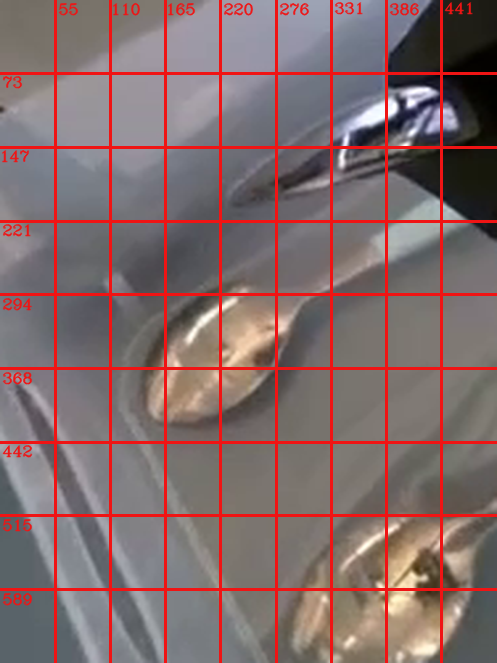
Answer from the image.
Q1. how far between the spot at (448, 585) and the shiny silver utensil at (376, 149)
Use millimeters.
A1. 121 mm.

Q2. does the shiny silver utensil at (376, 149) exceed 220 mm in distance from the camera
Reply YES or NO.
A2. NO.

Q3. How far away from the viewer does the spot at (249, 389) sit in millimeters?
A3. 220 mm.

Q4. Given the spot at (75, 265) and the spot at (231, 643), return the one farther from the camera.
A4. The spot at (75, 265).

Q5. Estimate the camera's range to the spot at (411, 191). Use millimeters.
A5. 235 mm.

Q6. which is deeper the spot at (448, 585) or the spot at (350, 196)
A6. The spot at (350, 196).

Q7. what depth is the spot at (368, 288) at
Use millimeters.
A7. 226 mm.

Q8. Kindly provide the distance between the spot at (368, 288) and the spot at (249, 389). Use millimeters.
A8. 40 mm.

